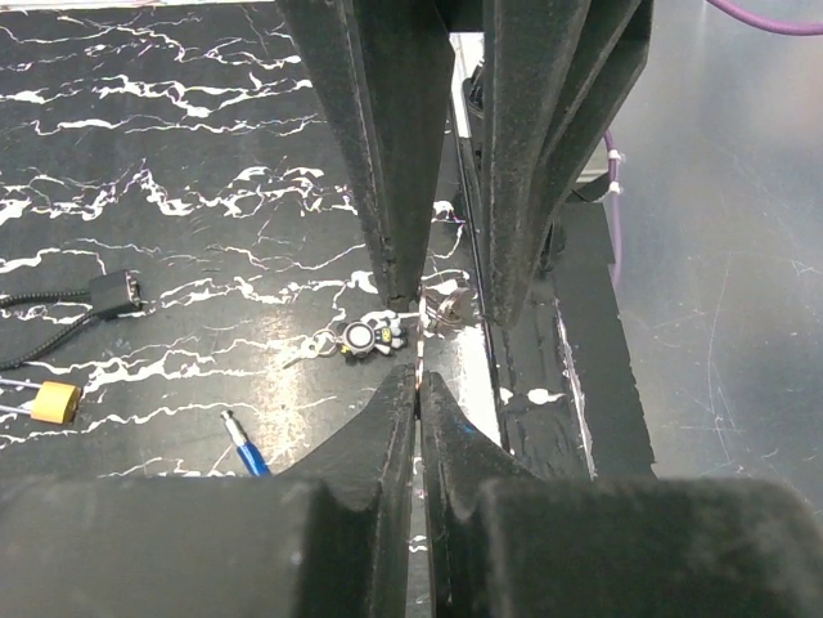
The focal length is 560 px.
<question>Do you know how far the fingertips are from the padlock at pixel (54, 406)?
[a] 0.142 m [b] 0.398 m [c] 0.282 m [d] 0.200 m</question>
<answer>b</answer>
